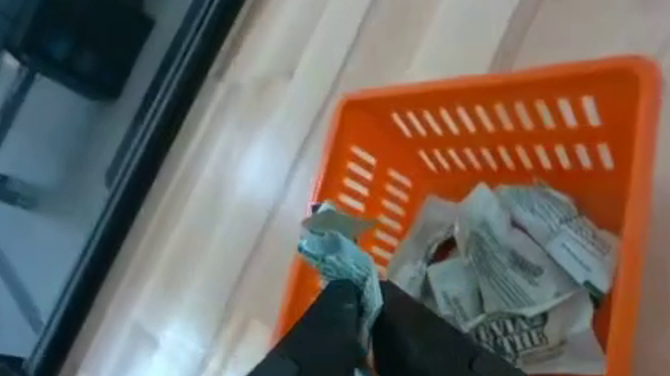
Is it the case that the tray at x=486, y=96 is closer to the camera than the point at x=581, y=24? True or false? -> True
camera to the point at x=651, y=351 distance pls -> 16.6 centimeters
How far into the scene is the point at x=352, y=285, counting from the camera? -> 10.3 centimeters
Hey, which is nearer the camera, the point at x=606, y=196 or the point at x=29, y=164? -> The point at x=606, y=196
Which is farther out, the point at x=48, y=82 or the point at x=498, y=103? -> The point at x=48, y=82
